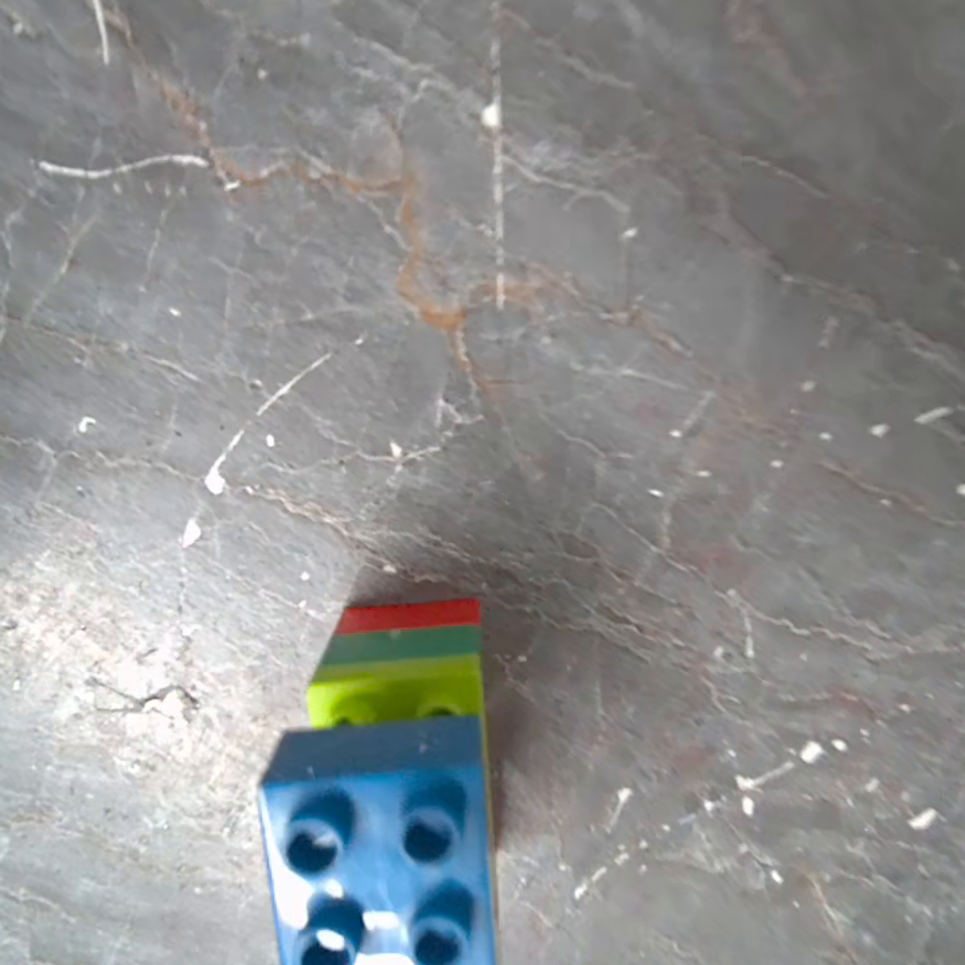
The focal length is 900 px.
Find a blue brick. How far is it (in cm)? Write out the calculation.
Pixel: (375, 796)
Endpoints: (282, 959), (494, 940)
Size in the image = sqrt((494 - 282)^2 + (959 - 940)^2) = 213 px
True size: about 3.0 cm
Depth = focal length * true size / size in the image = 900 * 3.0 / 213 = 12.7 cm
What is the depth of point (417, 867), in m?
0.130
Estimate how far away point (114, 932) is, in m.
0.223
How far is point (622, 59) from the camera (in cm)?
18.8
